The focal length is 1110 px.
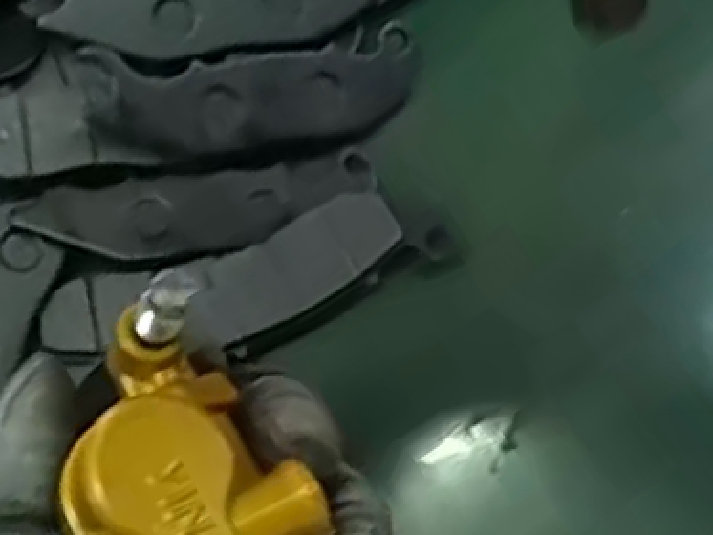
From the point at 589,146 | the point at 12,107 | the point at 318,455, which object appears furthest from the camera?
the point at 589,146

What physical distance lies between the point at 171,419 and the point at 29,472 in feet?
0.118

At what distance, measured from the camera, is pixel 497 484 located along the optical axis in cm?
52.9

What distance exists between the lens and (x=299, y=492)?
0.215m

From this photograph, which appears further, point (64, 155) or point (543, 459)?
point (543, 459)

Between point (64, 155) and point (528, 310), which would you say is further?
point (528, 310)

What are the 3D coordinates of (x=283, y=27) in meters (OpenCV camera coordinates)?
(-0.022, -0.071, 0.334)

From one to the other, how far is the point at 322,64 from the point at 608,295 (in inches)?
8.61

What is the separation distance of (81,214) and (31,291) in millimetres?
26

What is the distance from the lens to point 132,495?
202mm

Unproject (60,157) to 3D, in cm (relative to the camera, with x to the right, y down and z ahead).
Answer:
(-8.3, -3.1, 30.9)

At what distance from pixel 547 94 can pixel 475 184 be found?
0.055 meters

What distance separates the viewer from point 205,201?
0.322 m

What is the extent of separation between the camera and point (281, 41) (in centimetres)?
33.4

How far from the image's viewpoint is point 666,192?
472 millimetres

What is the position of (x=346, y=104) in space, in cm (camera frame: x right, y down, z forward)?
(-0.3, -4.9, 33.6)

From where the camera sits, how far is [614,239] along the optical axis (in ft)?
1.617

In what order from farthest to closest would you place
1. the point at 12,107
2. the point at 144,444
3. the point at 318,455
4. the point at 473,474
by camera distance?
the point at 473,474 → the point at 12,107 → the point at 318,455 → the point at 144,444

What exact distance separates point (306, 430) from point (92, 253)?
11.3 cm

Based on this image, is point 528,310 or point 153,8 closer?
point 153,8

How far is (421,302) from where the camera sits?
54.4 centimetres

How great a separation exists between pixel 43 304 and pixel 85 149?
4.6 centimetres

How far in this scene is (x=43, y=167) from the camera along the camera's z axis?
1.007 ft
